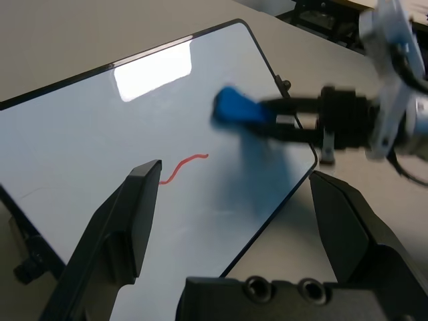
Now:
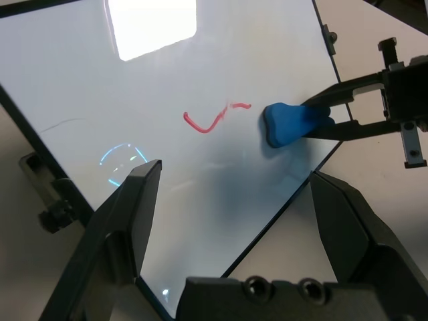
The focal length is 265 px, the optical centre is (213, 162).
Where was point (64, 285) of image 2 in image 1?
on the gripper
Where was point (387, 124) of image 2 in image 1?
moved
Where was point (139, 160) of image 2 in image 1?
hidden
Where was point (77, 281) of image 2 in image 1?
on the gripper
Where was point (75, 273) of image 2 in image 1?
on the gripper
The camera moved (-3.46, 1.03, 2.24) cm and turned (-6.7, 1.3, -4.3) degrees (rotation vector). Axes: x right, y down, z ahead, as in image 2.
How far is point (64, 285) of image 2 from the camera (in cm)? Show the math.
In image 1: it moves with the camera, so can't triangulate
Depth by eye ≈ 6.0 cm
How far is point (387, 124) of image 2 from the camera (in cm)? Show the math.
In image 1: it moved, so can't triangulate
Depth by eye ≈ 21.8 cm
